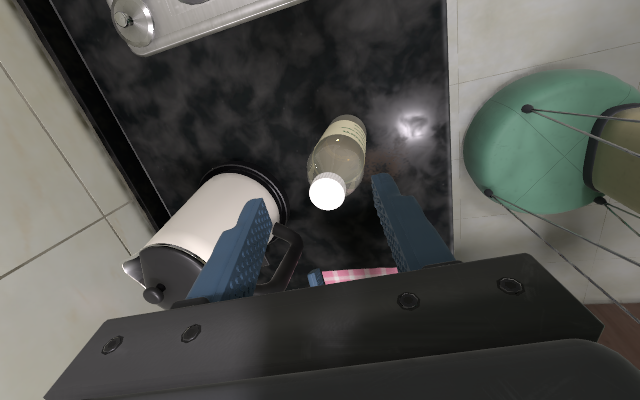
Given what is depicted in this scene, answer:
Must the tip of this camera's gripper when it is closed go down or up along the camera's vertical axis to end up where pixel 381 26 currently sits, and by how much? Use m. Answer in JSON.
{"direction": "up", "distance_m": 0.231}

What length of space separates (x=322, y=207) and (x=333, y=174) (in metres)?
0.031

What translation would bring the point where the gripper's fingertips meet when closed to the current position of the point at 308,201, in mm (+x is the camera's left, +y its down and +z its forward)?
(21, 2, 341)

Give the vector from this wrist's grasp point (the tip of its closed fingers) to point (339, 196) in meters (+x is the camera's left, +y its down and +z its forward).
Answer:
(-0.017, -0.004, 0.076)

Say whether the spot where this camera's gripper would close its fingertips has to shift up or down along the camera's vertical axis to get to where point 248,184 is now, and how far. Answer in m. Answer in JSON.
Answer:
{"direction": "up", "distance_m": 0.027}

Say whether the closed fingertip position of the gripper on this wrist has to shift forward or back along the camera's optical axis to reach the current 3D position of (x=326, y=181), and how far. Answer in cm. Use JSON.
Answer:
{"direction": "forward", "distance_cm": 7.2}

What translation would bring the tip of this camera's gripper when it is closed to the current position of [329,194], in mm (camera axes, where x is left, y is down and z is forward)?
(-9, -5, 77)

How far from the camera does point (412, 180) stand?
440 millimetres

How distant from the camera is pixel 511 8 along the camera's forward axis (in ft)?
3.014

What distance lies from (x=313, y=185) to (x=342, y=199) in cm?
2.8

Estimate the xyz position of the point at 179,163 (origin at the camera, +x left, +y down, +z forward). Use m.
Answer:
(0.269, -0.070, 0.503)

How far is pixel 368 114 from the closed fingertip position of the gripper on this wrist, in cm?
29.3

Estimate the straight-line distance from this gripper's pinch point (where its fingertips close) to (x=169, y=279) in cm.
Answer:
26.2

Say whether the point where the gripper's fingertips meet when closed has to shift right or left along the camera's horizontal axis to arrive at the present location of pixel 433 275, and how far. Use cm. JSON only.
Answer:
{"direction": "right", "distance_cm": 2.7}

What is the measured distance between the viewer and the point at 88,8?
0.401 meters

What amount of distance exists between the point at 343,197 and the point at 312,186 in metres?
0.029

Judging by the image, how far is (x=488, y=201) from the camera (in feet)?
4.109

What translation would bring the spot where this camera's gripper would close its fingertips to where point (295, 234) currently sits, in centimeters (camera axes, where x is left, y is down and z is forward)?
(4.1, 5.8, 29.6)

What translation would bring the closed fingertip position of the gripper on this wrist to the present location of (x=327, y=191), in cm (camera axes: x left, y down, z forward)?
(-0.7, -0.8, 7.6)

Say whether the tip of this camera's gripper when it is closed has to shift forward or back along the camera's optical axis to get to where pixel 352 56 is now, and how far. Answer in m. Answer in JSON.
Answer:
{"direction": "forward", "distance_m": 0.218}
